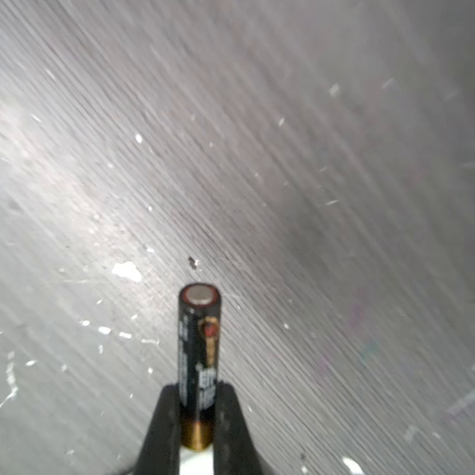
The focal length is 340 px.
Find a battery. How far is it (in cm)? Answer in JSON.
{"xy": [199, 299], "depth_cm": 7.8}
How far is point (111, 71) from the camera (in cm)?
11.7
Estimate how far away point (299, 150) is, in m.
0.121
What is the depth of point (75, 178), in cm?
12.8
